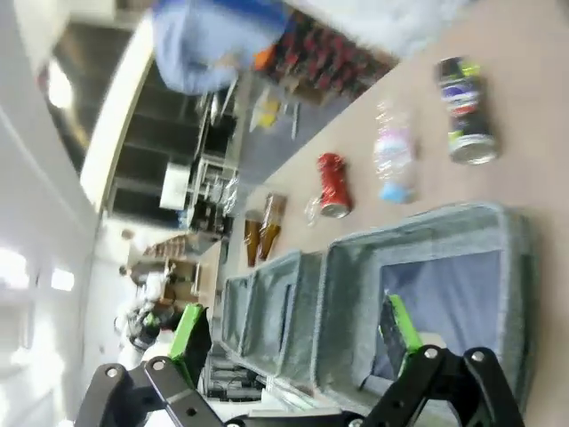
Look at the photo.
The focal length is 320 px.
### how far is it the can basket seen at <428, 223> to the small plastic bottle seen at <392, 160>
148 millimetres

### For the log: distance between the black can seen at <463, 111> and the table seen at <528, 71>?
102 millimetres

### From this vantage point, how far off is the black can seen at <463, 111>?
310 millimetres

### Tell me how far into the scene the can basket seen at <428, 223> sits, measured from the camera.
306 millimetres

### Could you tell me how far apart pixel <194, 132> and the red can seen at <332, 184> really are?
5474 millimetres

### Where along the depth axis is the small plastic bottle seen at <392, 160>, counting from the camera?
427 millimetres

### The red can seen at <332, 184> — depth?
584 millimetres

